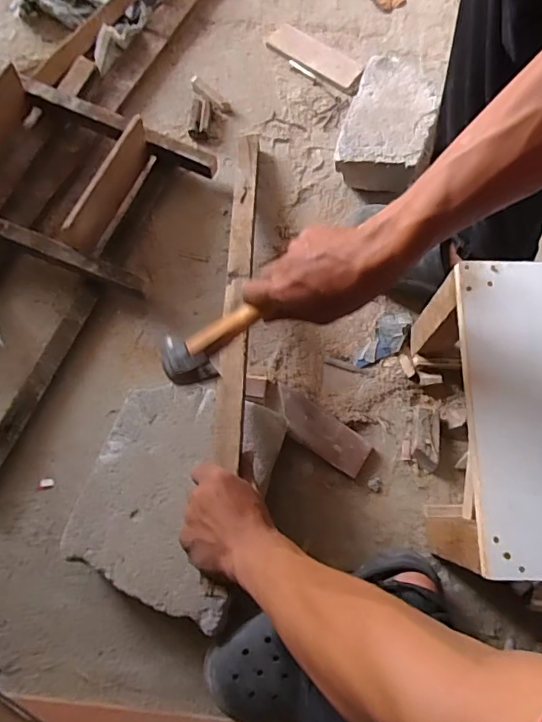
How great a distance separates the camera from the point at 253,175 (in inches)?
28.67

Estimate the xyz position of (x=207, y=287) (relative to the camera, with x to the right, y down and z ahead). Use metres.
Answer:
(-0.092, -0.108, 0.717)

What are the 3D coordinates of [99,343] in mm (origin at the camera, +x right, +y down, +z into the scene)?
(-239, -24, 690)

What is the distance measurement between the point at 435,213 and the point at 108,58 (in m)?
0.729

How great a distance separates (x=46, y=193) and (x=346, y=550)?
0.673 m

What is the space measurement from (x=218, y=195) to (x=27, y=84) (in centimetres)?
31.7

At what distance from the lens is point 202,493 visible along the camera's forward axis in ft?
1.553

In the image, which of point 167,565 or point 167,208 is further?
point 167,208

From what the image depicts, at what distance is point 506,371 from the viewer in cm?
43.9

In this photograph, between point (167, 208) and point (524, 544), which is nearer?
point (524, 544)

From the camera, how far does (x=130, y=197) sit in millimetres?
756

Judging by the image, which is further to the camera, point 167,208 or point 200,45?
point 200,45

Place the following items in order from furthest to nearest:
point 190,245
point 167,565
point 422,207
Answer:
1. point 190,245
2. point 167,565
3. point 422,207

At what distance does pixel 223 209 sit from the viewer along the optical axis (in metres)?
0.750

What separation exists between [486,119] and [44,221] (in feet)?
2.155

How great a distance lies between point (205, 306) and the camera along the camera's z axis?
0.707m

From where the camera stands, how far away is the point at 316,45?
32.84 inches

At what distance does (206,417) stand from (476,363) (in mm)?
309

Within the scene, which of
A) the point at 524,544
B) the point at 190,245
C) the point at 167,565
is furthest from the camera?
the point at 190,245

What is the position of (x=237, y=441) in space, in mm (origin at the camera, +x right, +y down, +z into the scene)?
(-35, 86, 524)

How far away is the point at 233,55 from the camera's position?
847mm

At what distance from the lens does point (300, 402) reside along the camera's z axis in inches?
25.70

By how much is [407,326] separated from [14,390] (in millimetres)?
555
